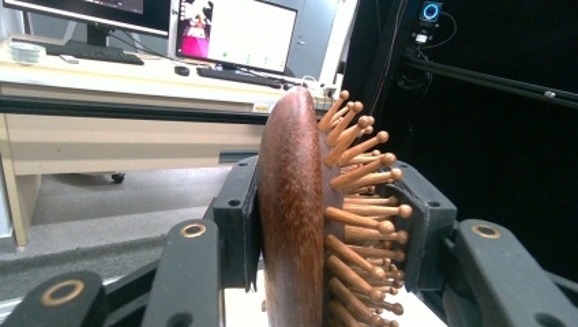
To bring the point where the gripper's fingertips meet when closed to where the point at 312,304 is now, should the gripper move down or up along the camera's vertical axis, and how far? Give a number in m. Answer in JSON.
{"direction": "down", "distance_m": 0.027}

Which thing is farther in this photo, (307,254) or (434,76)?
(434,76)

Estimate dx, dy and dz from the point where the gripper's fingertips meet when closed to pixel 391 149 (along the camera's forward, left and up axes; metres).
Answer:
(1.380, -0.507, 0.081)

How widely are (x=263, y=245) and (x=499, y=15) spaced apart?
4.407 feet

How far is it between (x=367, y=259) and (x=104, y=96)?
3.927ft

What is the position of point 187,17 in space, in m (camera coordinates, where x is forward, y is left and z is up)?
(1.421, 0.494, 0.709)

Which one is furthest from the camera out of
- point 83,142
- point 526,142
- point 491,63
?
point 83,142

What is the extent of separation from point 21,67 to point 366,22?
1.236 m

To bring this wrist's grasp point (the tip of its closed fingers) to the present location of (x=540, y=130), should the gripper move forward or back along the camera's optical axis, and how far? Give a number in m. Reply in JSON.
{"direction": "forward", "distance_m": 0.837}

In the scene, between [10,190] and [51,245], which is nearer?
[10,190]

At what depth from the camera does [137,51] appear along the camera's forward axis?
60.15 inches

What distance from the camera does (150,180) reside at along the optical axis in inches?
71.64

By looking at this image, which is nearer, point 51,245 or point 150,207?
point 51,245

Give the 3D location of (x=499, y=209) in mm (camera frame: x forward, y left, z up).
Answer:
(1100, -787, -170)

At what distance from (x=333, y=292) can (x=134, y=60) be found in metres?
1.488

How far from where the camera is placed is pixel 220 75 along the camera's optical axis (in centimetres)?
144.7

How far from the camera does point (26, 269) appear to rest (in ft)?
3.631

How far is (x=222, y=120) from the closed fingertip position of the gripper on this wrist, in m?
0.980

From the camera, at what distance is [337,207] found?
0.299 ft

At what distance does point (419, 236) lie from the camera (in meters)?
0.079

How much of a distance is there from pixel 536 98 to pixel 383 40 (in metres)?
0.599

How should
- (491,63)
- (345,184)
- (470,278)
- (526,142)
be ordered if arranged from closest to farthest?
(470,278) → (345,184) → (526,142) → (491,63)

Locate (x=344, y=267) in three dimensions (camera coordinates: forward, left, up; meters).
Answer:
(0.083, -0.015, -0.029)

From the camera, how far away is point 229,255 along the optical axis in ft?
0.262

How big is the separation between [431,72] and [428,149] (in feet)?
1.112

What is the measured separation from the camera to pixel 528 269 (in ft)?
0.189

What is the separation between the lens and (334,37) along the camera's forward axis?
461.5 centimetres
